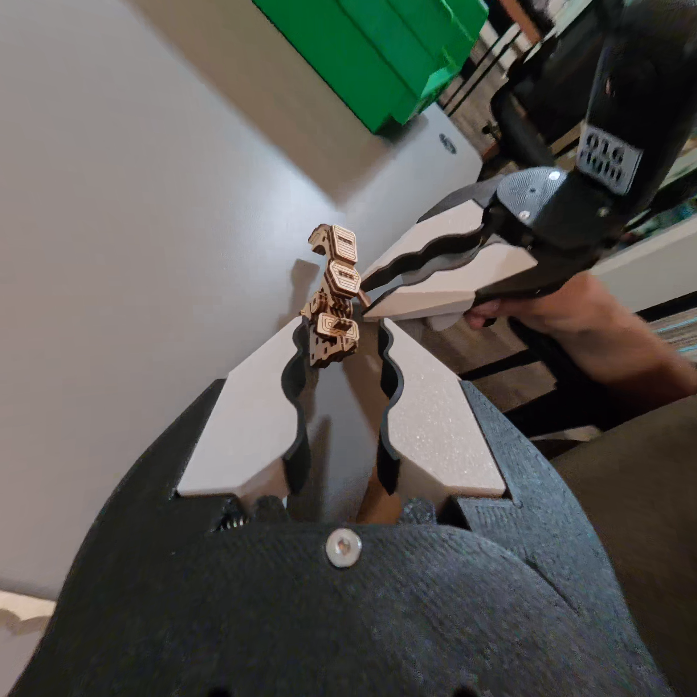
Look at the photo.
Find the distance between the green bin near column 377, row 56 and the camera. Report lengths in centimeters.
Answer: 25.2
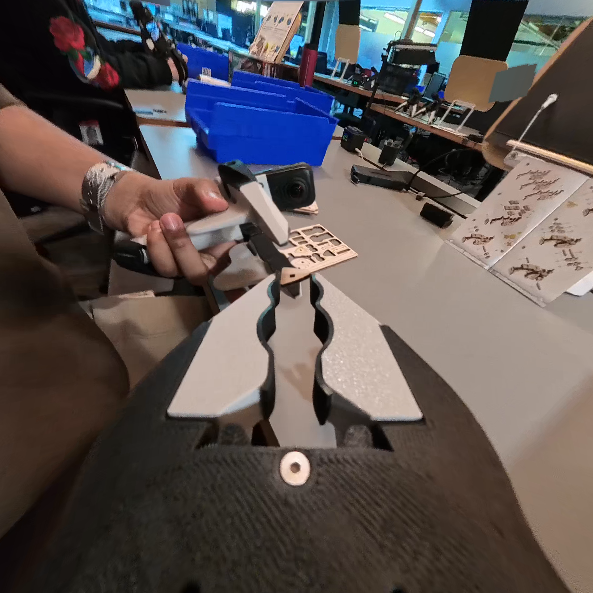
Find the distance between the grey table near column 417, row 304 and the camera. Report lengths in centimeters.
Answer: 31.2
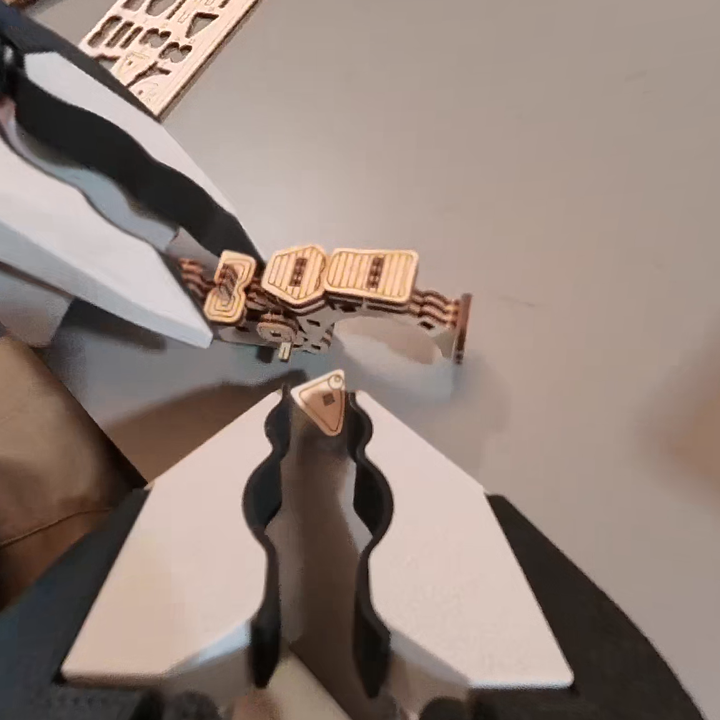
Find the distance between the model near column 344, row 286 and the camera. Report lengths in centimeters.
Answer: 13.7
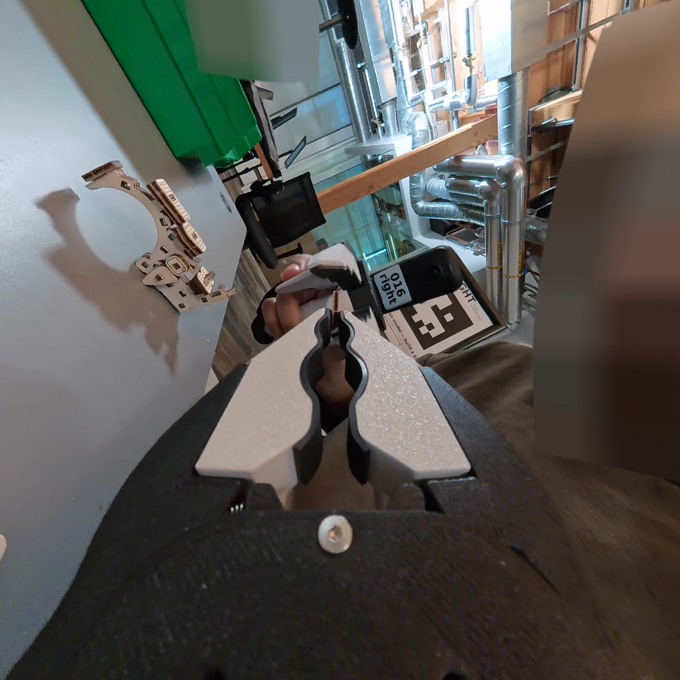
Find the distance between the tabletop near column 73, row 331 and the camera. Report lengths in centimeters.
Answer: 11.4
